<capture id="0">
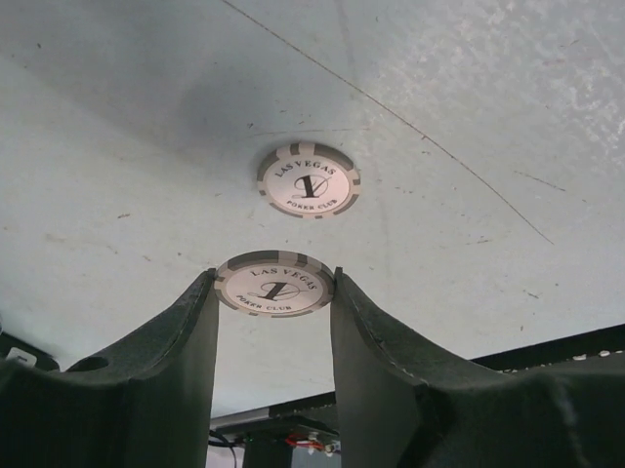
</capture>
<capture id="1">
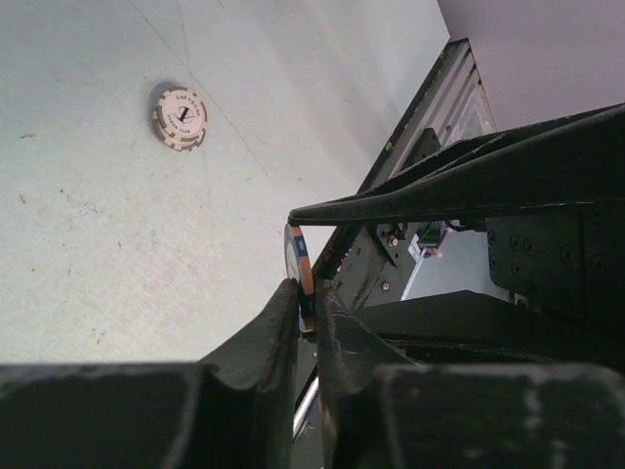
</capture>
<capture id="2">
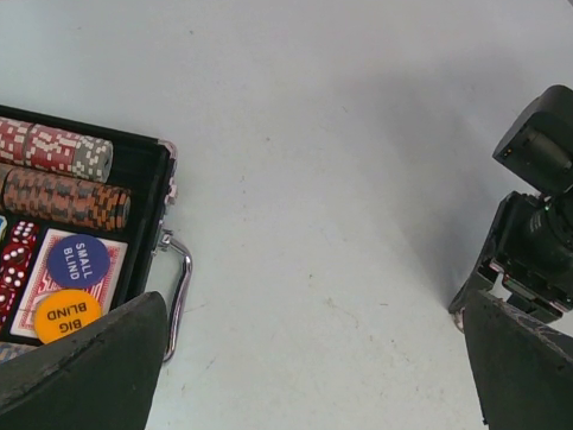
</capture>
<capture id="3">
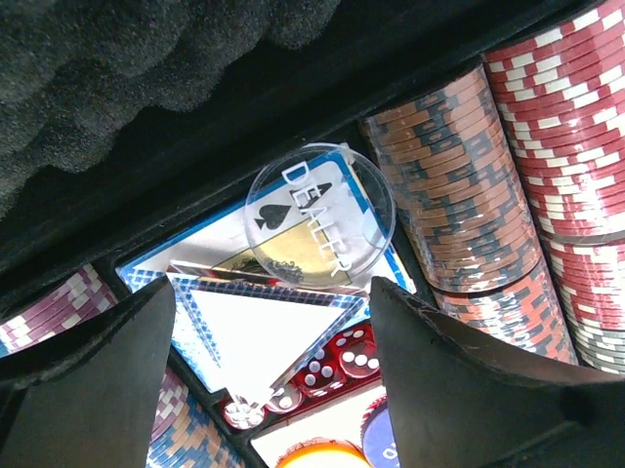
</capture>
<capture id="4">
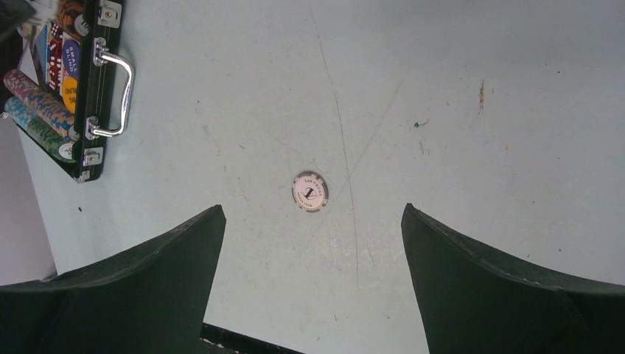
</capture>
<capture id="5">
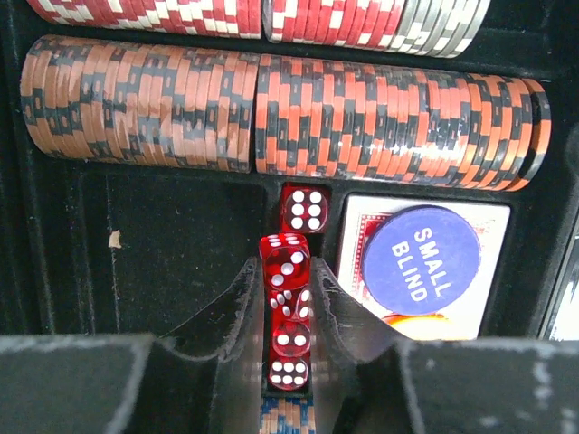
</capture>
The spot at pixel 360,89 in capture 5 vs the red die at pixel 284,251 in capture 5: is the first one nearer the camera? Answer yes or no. yes
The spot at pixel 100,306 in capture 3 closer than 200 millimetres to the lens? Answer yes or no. yes
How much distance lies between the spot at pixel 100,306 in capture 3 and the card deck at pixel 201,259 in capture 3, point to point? roughly 39 millimetres
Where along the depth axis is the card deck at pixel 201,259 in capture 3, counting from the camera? roughly 146 millimetres
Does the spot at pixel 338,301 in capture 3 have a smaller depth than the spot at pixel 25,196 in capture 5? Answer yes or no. no
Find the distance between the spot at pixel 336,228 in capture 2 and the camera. roughly 522 millimetres
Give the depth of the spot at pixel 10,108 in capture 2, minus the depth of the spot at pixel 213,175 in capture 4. 95 millimetres
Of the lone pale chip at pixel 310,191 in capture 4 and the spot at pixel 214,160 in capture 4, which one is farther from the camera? the spot at pixel 214,160 in capture 4
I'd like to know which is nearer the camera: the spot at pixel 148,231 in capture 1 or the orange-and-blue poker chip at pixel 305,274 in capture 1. the orange-and-blue poker chip at pixel 305,274 in capture 1
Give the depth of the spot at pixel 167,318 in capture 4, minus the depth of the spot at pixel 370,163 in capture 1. -405 millimetres
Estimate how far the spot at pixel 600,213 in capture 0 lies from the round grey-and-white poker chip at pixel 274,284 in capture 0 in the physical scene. roughly 128 millimetres
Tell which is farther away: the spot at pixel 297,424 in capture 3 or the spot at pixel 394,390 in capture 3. the spot at pixel 297,424 in capture 3
